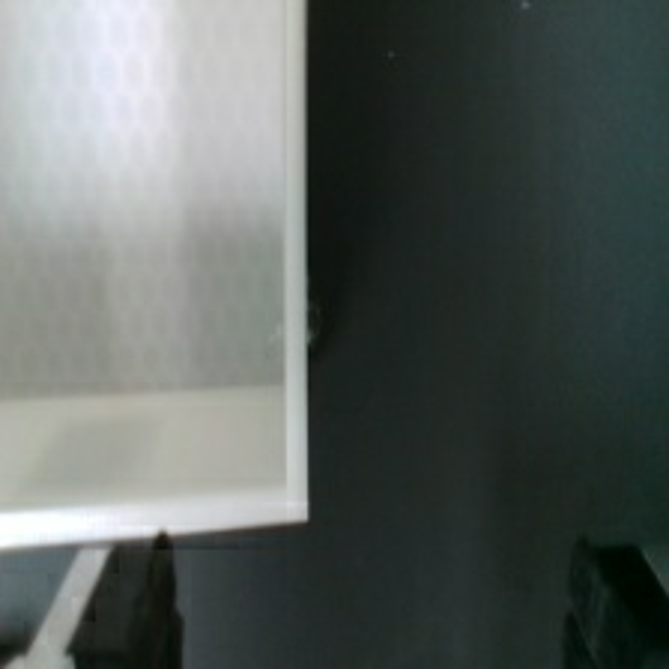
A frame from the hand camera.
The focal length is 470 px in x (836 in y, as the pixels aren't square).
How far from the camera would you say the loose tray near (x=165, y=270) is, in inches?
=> 5 inches
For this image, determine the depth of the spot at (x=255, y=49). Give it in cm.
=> 13 centimetres
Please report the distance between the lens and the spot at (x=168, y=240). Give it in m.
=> 0.14 metres
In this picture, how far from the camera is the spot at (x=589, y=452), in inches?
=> 6 inches
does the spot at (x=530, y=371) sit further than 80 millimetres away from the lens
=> yes
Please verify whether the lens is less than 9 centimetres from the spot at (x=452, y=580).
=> no
